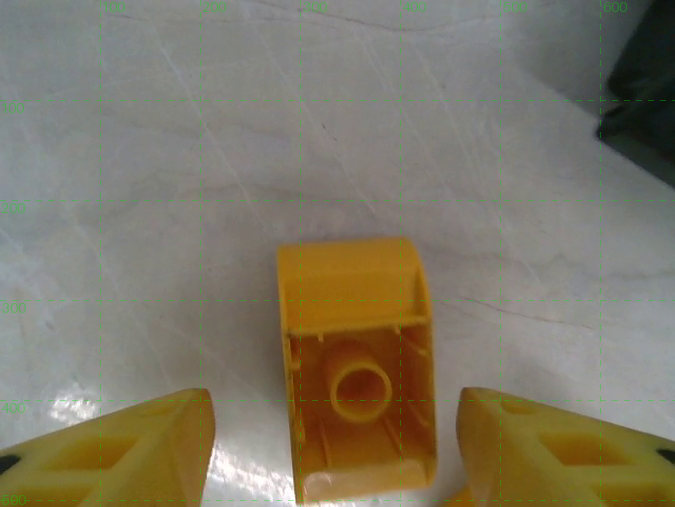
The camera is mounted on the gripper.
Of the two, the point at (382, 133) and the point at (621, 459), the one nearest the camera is the point at (621, 459).
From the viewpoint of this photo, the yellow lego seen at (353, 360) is 8.8cm away.
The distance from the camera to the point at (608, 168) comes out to 11.4cm.
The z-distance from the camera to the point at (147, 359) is 10.3cm.
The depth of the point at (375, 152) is 10.6cm.
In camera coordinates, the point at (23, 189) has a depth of 9.6cm.
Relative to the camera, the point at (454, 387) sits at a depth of 11.4cm.
